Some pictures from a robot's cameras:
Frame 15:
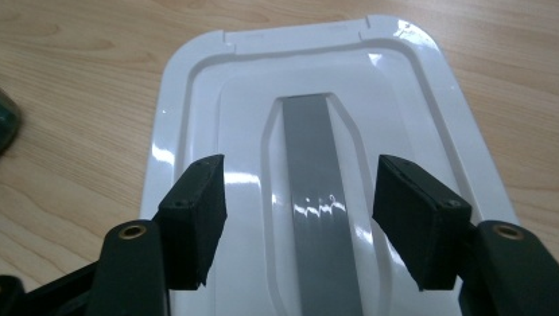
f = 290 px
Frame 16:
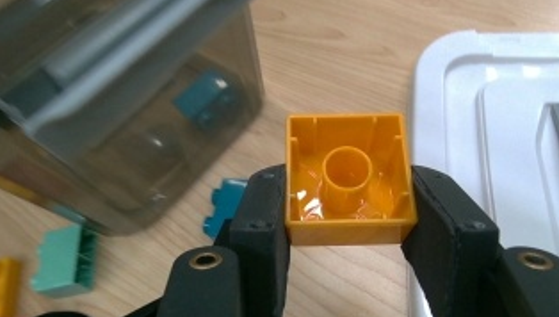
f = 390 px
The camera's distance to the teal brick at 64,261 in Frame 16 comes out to 8 inches.
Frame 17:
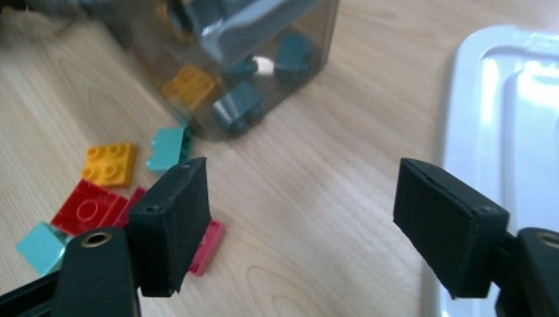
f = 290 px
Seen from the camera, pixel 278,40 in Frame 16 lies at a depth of 11 inches.
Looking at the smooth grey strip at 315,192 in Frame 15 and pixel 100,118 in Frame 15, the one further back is pixel 100,118 in Frame 15.
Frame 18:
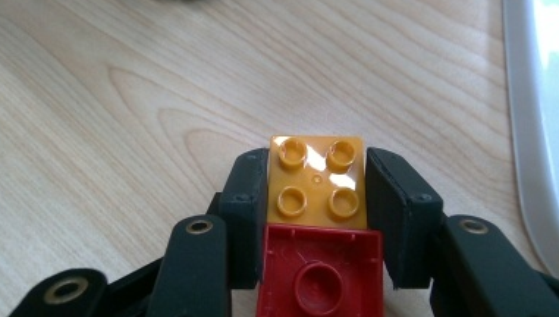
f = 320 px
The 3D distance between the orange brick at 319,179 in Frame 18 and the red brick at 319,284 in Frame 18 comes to 1 inch.
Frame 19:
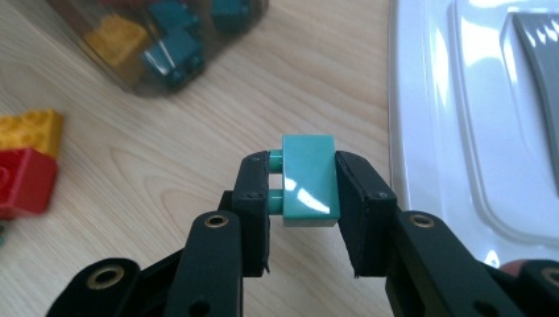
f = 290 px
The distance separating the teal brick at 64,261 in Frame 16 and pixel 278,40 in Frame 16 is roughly 7 inches.
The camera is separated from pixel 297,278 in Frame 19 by 5 inches.
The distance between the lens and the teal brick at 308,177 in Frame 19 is 4 inches.
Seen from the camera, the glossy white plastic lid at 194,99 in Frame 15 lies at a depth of 7 inches.
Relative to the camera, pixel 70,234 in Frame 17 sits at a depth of 7 inches.
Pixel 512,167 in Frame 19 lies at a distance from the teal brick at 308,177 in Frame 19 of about 5 inches.
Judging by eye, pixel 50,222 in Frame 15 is 6 inches from the camera.
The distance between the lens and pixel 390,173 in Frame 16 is 4 inches.
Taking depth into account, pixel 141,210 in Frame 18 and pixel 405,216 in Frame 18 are 3 inches apart.
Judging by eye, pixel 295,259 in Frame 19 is 5 inches from the camera.
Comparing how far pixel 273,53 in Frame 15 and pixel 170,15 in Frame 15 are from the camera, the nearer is pixel 273,53 in Frame 15.
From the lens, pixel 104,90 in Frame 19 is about 7 inches away.
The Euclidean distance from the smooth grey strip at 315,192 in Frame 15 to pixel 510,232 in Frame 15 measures 3 inches.
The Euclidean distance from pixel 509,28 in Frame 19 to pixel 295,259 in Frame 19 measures 8 inches.
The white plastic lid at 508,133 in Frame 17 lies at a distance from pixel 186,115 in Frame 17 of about 8 inches.
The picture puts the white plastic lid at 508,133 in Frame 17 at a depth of 7 inches.
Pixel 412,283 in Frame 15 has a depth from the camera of 5 inches.
